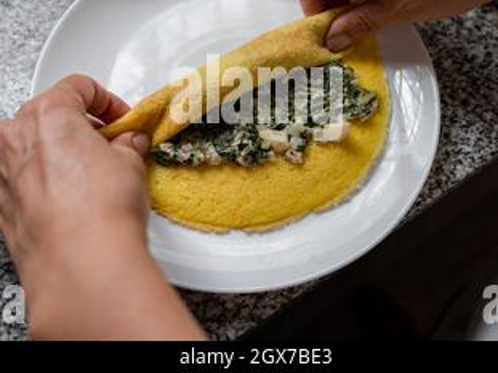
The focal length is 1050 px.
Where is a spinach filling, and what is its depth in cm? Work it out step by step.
Position in the image: (276, 125)
Edge pixels: (159, 162), (375, 93)
Size in the image = sqrt((375 - 159)^2 + (162 - 93)^2) = 227 px
True size: about 14.3 cm
Depth = focal length * true size / size in the image = 1050 * 14.3 / 227 = 66.1 cm
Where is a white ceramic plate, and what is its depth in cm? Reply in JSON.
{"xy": [221, 21], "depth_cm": 72.1}
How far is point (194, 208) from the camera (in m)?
0.643
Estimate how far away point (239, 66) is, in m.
0.673
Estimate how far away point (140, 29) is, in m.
0.714
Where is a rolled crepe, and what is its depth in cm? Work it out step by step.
Position in the image: (249, 55)
Edge pixels: (108, 138), (341, 10)
Size in the image = sqrt((341 - 108)^2 + (138 - 10)^2) = 266 px
True size: about 17.2 cm
Depth = focal length * true size / size in the image = 1050 * 17.2 / 266 = 67.9 cm
